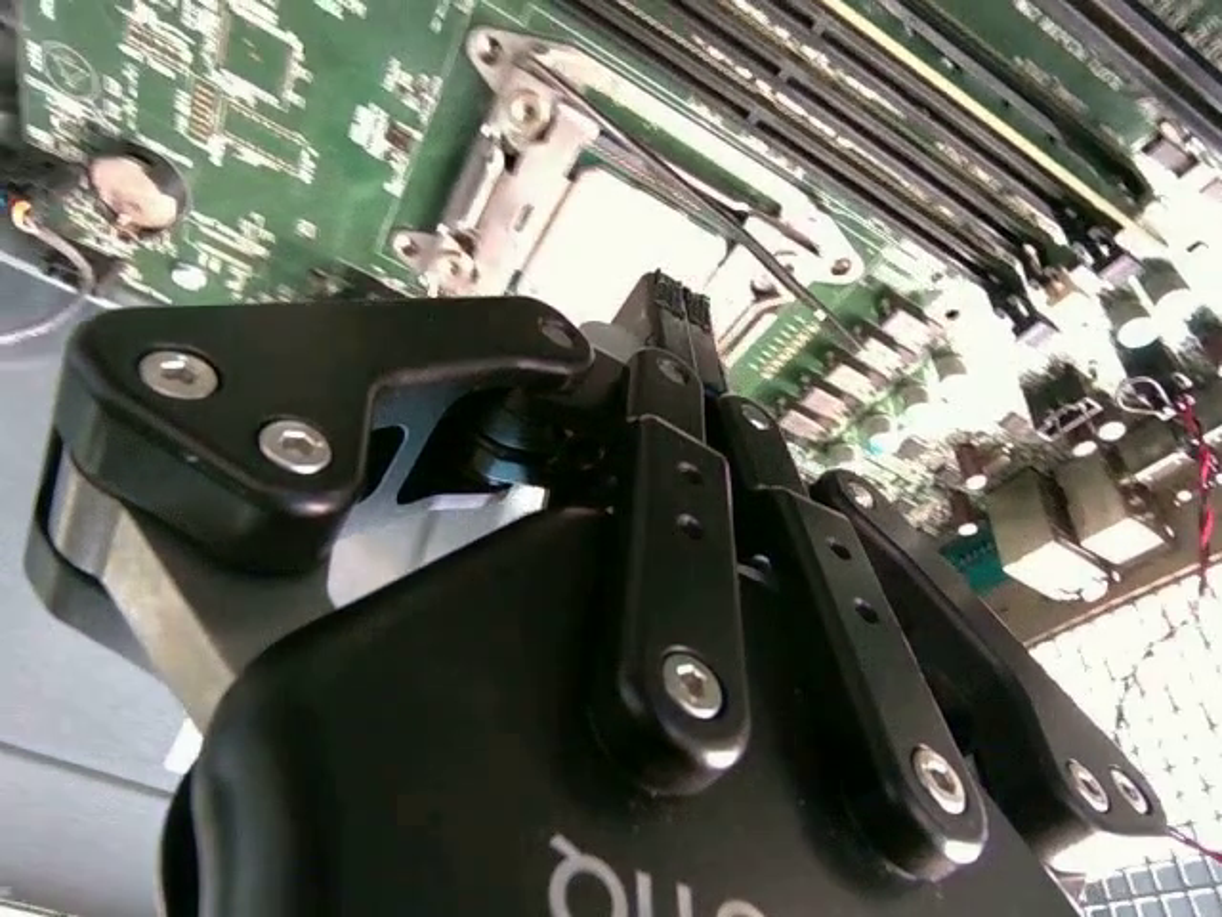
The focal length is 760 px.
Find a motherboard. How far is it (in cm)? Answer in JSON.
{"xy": [923, 201], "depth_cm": 17.1}
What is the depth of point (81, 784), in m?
0.15
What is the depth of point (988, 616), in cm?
11.2
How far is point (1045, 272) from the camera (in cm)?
16.6
